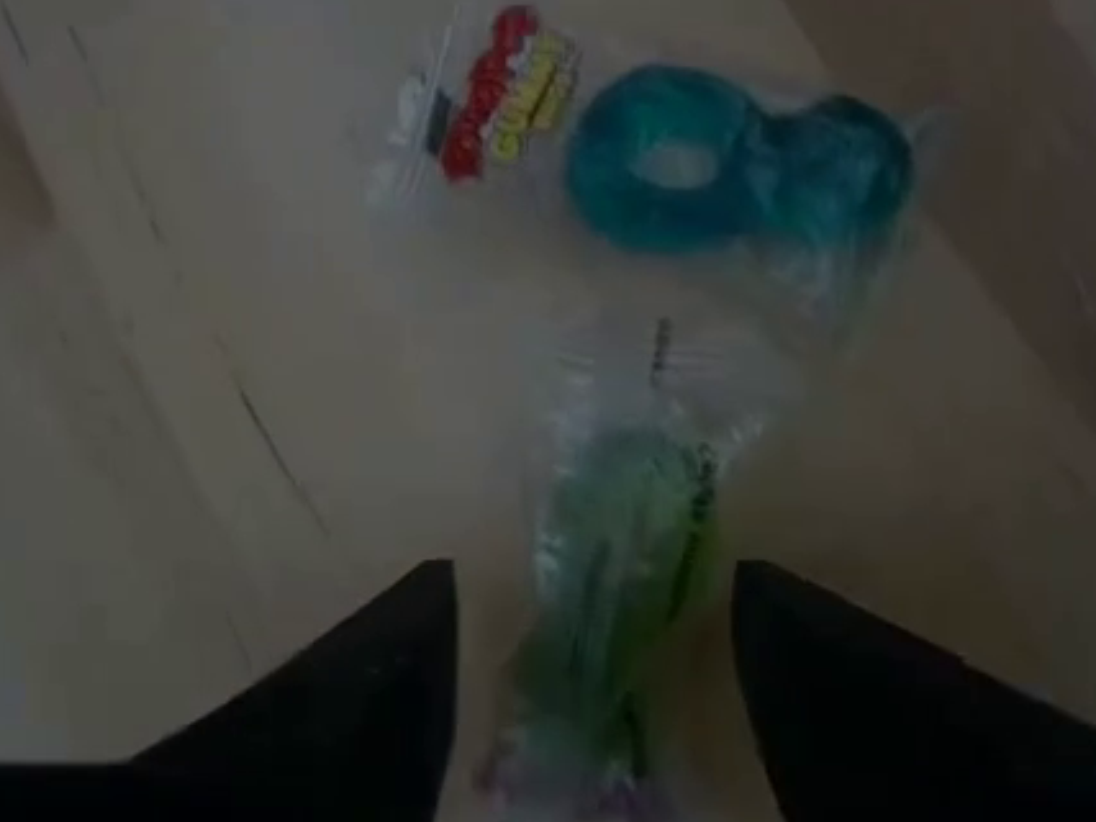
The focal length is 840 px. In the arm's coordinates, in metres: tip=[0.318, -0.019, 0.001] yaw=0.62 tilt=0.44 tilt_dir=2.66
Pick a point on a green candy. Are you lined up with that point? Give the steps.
Green candy: at (617, 589)
Spot straight below the gripper: (612, 585)
Offset right in the image ~ 0.001 m
Offset up in the image ~ -0.001 m
Image right, in the arm's axes = (cos(yaw), sin(yaw)) = (cos(0.62), sin(0.62)) = (0.814, 0.581)
Image up, in the arm's axes = (-sin(yaw), cos(yaw)) = (-0.581, 0.814)
Move = offset right * image right + offset up * image up = 0.001 * (0.814, 0.581) + (-0.001) * (-0.581, 0.814) = (0.001, 0.000) m
Target = tip + move = (0.318, -0.019) + (0.001, 0.000) = (0.319, -0.019) m
Distance to move = sqrt(0.001**2 + 0.000**2) = 0.001 m
Lined up (within 0.02 m)? 0.001 < 0.02, so yes
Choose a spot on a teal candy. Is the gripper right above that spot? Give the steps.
Teal candy: at (725, 165)
Spot straight below the gripper: (612, 585)
Offset right in the image ~ 0.016 m
Offset up in the image ~ 0.056 m
Image right, in the arm's axes = (cos(yaw), sin(yaw)) = (cos(0.62), sin(0.62)) = (0.814, 0.581)
Image up, in the arm's axes = (-sin(yaw), cos(yaw)) = (-0.581, 0.814)
Move = offset right * image right + offset up * image up = 0.016 * (0.814, 0.581) + 0.056 * (-0.581, 0.814) = (-0.020, 0.055) m
Target = tip + move = (0.318, -0.019) + (-0.020, 0.055) = (0.298, 0.036) m
Distance to move = sqrt((-0.020)**2 + 0.055**2) = 0.059 m
Lined up (within 0.02 m)? 0.059 >= 0.02, so no
